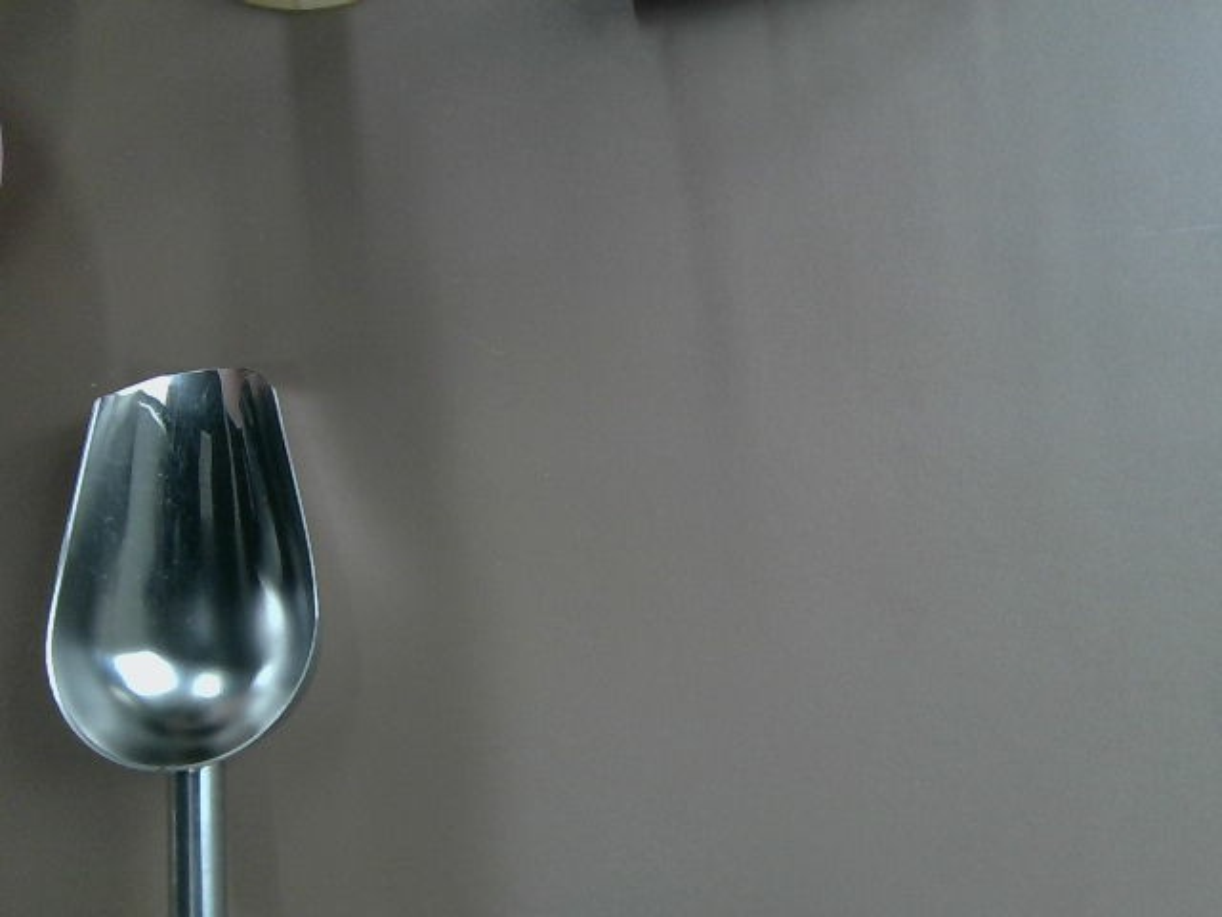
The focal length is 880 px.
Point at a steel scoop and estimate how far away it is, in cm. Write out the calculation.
Pixel: (180, 574)
Endpoints: (46, 642), (316, 642)
Size in the image = 316 − 46 = 270 px
True size ≈ 9.3 cm
Distance = focal length × true size ÷ size in the image = 880 × 9.3 ÷ 270 = 30.3 cm
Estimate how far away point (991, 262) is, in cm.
35.0
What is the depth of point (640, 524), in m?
0.350
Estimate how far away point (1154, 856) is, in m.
0.346
